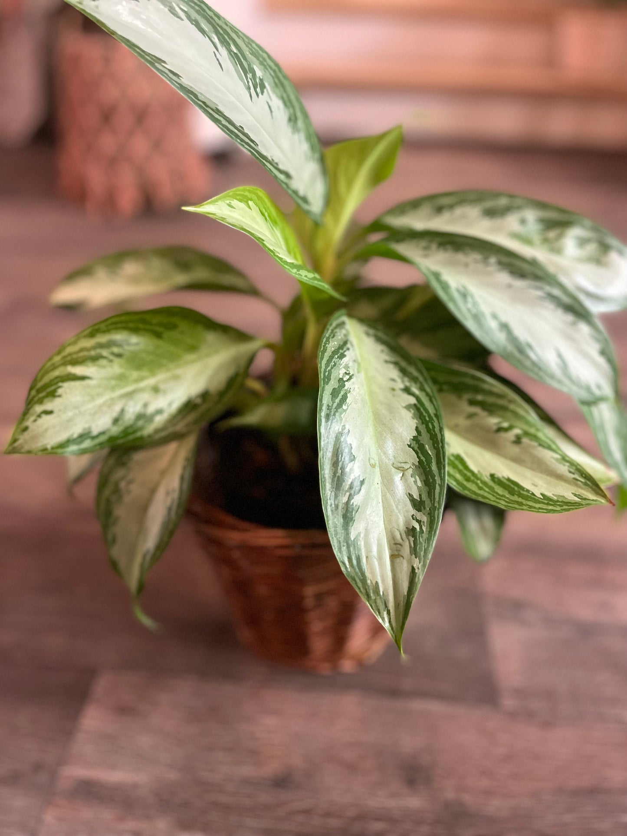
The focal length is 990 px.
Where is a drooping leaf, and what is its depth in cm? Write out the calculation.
Pixel: (379, 464)
Edge pixels: (364, 323), (398, 644)
Apparent span = √((398 − 364)² + (644 − 323)²) = 323 px
True span ≈ 17.0 cm
Depth = focal length × true span / apparent span = 990 × 17.0 / 323 = 52.1 cm
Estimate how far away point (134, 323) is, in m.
0.587
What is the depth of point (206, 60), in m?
0.515
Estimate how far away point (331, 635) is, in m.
0.737
